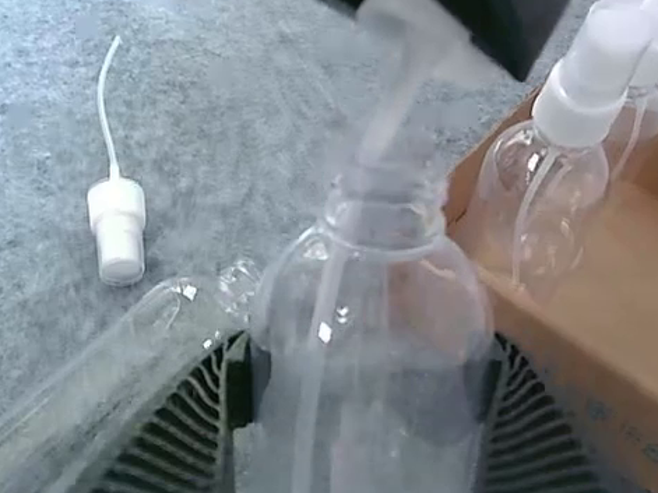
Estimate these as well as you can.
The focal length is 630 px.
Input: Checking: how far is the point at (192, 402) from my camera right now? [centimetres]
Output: 10.5 cm.
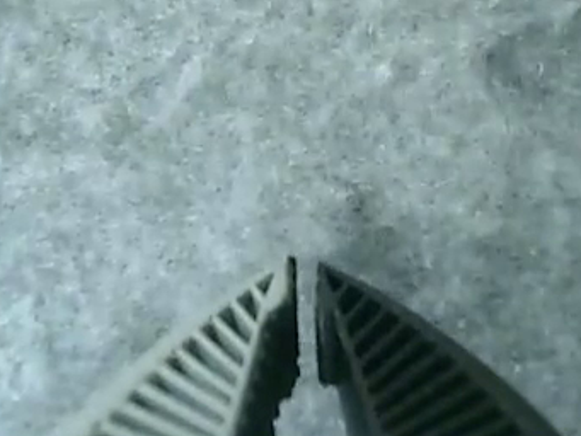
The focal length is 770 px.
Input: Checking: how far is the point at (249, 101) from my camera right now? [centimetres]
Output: 16.5 cm.
